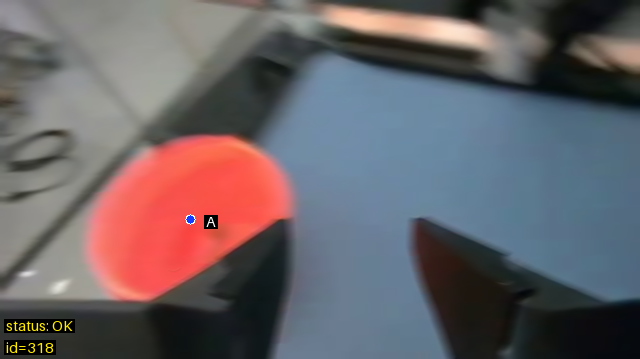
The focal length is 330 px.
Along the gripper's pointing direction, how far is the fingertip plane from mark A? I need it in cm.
19.6cm

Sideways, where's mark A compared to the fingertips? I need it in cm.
14.4cm to the left

